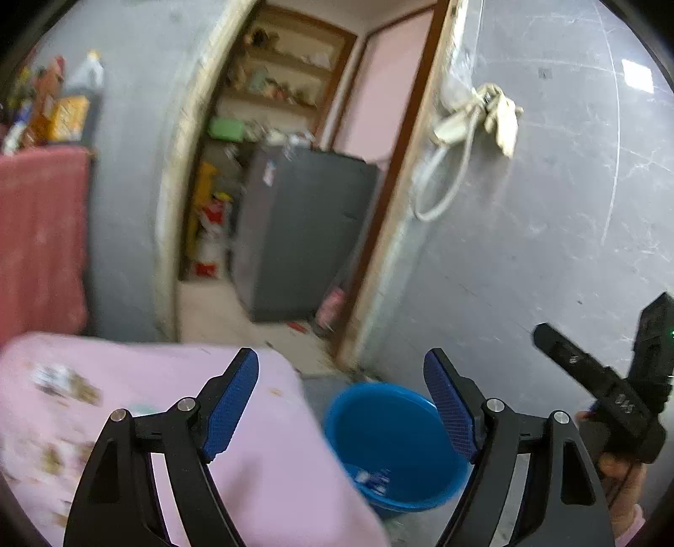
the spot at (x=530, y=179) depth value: 21.6 inches
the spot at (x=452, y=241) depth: 31.8 inches
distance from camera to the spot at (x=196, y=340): 38.9 inches
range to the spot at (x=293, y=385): 12.2 inches
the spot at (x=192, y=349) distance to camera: 11.8 inches
